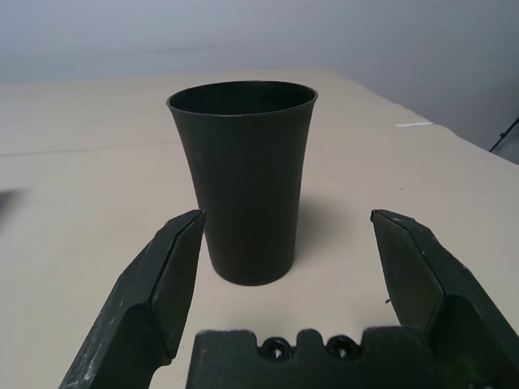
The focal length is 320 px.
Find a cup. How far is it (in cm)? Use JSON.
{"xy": [242, 181], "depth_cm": 17.2}
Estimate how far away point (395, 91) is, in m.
1.29
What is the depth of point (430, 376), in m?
0.06
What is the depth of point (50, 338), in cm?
18.2
